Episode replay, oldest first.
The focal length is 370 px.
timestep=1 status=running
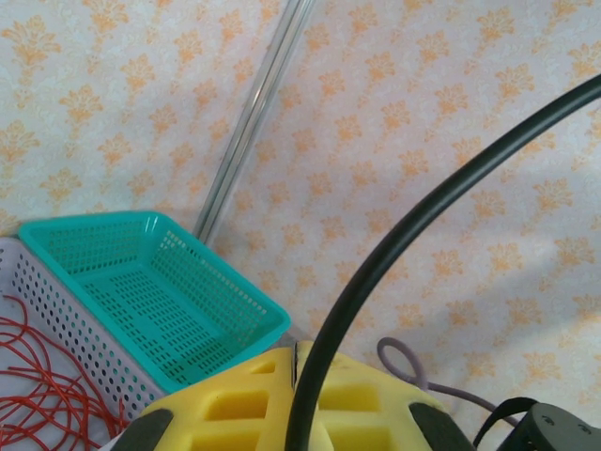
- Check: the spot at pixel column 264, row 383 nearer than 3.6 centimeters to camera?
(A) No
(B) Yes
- (A) No
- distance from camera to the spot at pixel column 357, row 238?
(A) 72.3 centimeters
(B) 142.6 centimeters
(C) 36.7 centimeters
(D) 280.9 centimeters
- (A) 72.3 centimeters
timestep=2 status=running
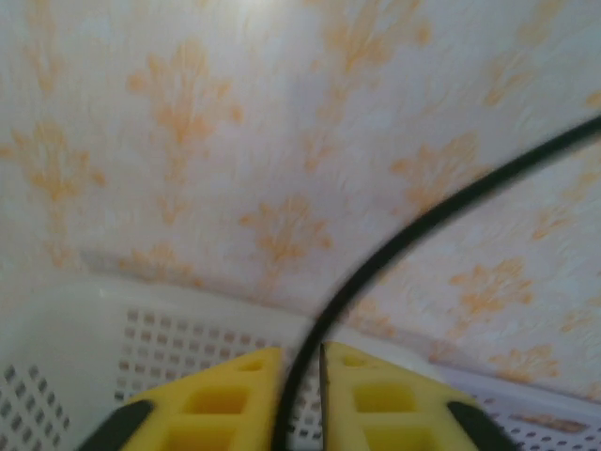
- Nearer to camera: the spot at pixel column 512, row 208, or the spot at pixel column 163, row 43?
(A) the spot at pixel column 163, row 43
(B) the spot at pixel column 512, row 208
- (A) the spot at pixel column 163, row 43
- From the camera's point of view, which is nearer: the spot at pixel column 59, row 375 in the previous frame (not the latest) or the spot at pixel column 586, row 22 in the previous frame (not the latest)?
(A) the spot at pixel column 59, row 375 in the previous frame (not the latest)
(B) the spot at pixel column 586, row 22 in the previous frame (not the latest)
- (A) the spot at pixel column 59, row 375 in the previous frame (not the latest)
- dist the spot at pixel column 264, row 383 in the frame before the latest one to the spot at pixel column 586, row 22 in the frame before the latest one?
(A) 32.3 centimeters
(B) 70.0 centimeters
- (B) 70.0 centimeters
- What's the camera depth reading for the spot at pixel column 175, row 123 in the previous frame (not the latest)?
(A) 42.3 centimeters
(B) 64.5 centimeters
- (B) 64.5 centimeters
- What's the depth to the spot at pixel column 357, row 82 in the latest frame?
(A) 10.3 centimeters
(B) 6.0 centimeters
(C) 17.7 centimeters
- (C) 17.7 centimeters
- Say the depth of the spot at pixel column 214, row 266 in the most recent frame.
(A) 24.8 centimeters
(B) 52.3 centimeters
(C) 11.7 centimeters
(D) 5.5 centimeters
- (A) 24.8 centimeters
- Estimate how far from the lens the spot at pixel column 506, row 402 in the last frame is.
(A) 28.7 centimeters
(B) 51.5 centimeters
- (A) 28.7 centimeters
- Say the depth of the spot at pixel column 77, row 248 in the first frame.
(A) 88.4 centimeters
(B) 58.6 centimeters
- (B) 58.6 centimeters
